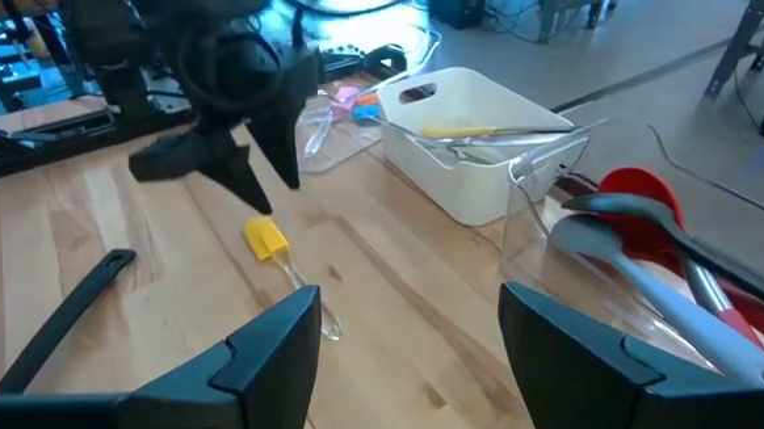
Is the black handle located at (26, 366) on the gripper's right or left side?
=> Left.
In this picture, the black utensil located at (621, 204) is left of the gripper or right?
=> Right.
For the tool to point directly at the black handle located at (26, 366), does it move up or down in the camera picture?
=> Down.
